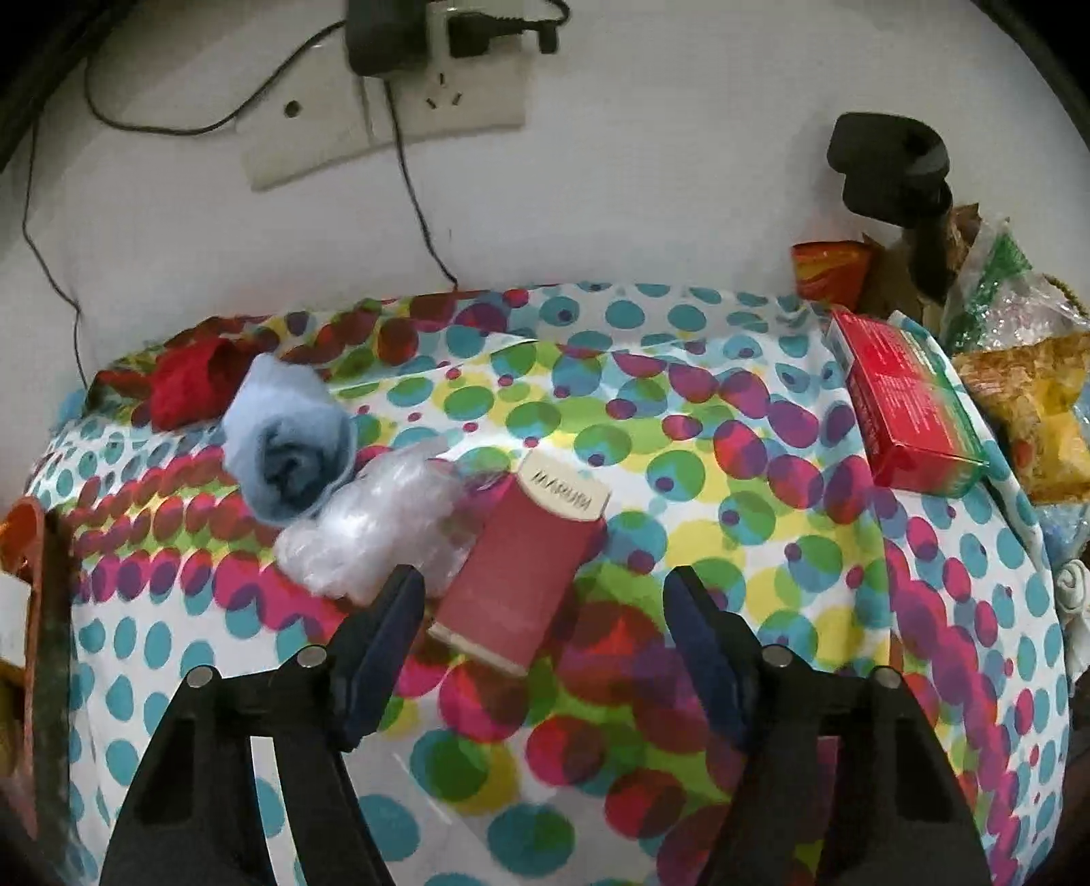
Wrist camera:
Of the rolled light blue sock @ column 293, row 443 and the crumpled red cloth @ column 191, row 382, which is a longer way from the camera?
the crumpled red cloth
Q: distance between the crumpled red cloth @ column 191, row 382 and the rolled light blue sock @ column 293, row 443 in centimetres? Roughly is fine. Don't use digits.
thirteen centimetres
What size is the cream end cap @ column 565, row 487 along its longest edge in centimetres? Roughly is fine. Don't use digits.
three centimetres
